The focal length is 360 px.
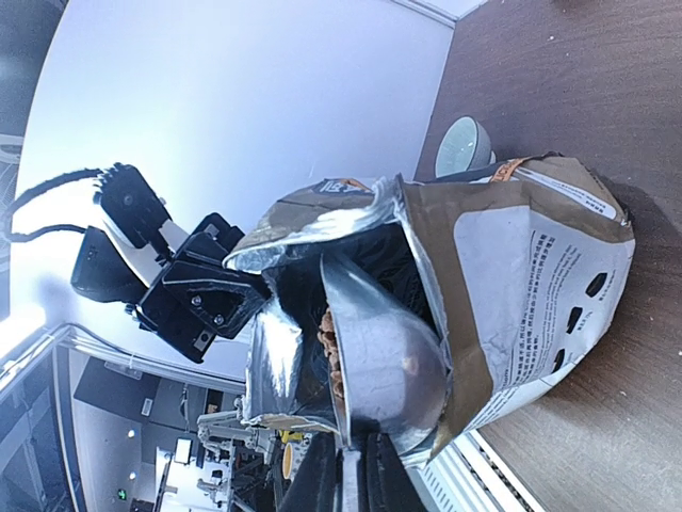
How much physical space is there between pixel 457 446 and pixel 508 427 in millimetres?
96

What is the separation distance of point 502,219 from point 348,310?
3.14 inches

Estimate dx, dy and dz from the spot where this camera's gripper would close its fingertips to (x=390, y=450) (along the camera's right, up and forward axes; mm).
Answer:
(9, 8, -16)

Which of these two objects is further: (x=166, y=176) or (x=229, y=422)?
(x=229, y=422)

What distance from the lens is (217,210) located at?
0.740 m

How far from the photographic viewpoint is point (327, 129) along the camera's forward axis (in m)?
0.756

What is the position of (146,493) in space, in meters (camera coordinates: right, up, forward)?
(-2.884, -3.440, 3.863)

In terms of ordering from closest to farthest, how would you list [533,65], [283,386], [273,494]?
[283,386], [533,65], [273,494]

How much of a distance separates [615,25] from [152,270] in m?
0.529

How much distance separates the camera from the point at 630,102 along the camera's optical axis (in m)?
0.264

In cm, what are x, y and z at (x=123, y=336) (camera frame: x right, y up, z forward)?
(-54.2, -19.9, 74.7)

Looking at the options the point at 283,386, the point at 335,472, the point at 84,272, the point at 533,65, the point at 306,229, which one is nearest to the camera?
the point at 335,472

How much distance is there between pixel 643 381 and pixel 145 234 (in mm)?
388

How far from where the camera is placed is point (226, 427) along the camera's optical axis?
1.326 metres

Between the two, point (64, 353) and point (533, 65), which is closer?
point (533, 65)

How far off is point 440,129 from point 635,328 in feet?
1.849

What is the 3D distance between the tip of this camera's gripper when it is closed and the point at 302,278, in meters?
0.116

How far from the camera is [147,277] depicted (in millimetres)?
233

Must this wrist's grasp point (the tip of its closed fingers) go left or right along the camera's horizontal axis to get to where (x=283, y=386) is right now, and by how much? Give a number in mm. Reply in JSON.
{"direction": "left", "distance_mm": 40}

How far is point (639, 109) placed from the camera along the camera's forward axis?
0.252m

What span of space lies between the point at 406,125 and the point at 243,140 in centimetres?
36.6

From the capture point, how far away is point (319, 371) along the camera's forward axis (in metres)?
0.213

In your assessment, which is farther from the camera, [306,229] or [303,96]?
[303,96]

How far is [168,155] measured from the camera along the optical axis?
0.690 metres

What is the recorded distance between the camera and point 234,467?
11.837 feet

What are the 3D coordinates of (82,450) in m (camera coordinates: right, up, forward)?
(-3.182, -2.364, 3.096)

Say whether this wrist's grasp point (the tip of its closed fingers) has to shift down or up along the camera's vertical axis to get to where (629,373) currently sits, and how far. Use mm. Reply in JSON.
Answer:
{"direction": "down", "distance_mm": 44}
